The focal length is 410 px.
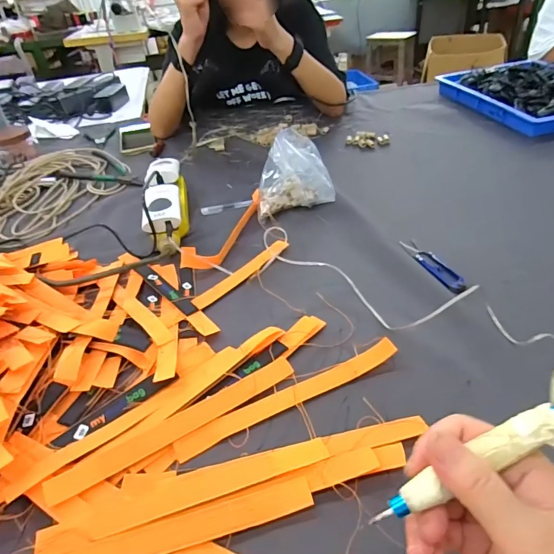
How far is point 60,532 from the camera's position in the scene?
29.8 centimetres

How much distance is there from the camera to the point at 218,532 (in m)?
0.294

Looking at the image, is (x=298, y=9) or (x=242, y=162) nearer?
(x=242, y=162)

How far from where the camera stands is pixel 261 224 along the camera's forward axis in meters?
0.625

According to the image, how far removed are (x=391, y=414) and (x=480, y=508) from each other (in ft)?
0.566

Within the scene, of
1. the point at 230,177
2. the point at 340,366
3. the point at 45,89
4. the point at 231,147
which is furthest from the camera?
the point at 45,89

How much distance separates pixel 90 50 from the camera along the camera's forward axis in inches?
94.20

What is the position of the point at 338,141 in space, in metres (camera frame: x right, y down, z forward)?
(0.125, -0.276, 0.832)

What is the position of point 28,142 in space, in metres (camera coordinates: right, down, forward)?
(-0.545, -0.295, 0.895)

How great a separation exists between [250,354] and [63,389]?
18.5 centimetres

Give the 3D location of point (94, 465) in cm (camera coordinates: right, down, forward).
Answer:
(-15.1, 15.5, 33.7)

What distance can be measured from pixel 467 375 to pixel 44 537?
1.215 feet

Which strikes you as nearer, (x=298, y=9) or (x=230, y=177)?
(x=230, y=177)

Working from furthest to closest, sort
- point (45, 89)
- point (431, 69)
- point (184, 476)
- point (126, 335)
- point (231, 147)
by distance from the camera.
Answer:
1. point (431, 69)
2. point (45, 89)
3. point (231, 147)
4. point (126, 335)
5. point (184, 476)

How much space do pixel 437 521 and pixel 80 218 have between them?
26.80 inches

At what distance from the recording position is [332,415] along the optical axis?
1.189 ft

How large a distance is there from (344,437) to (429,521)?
126 mm

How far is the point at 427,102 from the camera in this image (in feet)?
3.184

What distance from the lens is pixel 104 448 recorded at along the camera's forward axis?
34.8cm

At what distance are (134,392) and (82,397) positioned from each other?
5.5 cm

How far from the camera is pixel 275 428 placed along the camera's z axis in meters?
0.359

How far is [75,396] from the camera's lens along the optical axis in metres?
0.398
